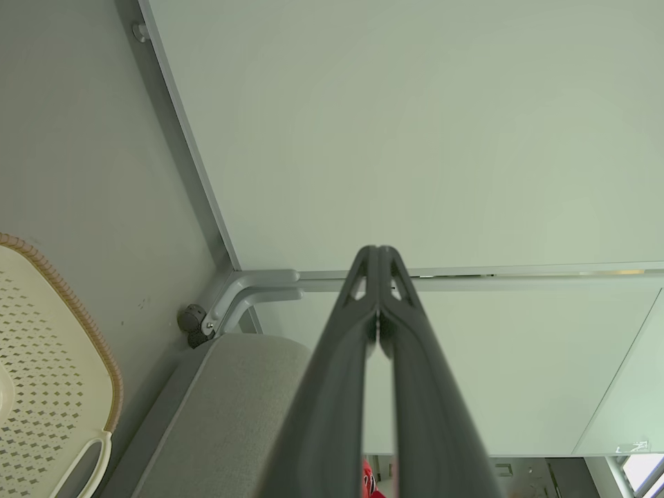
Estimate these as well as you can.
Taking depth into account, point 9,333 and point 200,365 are three hundred forty millimetres apart.
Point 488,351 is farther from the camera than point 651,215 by three hundred thirty-six millimetres.
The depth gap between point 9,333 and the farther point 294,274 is five hundred six millimetres.
